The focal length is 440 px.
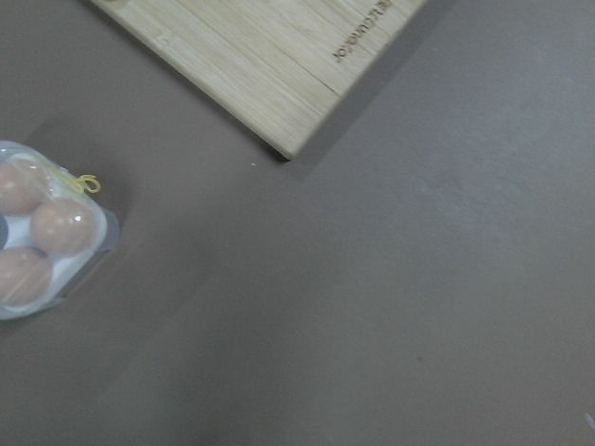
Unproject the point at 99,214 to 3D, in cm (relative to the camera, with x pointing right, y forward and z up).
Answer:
(-14.7, 32.4, 0.6)

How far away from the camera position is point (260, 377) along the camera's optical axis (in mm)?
348

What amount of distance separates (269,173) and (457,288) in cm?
18.2

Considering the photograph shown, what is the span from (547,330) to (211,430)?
0.929ft

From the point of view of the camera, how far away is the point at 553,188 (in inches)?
14.62

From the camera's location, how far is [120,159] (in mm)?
363

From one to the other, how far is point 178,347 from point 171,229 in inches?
3.74

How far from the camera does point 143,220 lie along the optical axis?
1.176ft

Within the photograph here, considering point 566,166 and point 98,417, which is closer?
point 98,417

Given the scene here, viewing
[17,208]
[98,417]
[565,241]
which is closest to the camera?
[17,208]

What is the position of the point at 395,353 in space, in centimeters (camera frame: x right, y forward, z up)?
(7.9, 35.3, -10.6)

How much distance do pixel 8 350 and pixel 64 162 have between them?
156 millimetres

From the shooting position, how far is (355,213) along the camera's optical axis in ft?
1.195

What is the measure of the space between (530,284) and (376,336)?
136 millimetres

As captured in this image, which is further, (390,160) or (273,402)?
(390,160)

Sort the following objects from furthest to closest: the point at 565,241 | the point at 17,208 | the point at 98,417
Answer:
1. the point at 565,241
2. the point at 98,417
3. the point at 17,208

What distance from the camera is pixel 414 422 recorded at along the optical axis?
1.140 feet

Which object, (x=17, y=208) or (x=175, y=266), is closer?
(x=17, y=208)

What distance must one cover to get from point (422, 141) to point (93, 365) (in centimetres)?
32.5

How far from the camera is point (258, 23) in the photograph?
1.187 feet

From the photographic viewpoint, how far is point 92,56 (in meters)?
0.372

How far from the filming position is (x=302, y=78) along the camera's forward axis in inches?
14.07

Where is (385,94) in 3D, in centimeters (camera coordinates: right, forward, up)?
(7.6, 37.5, 11.1)
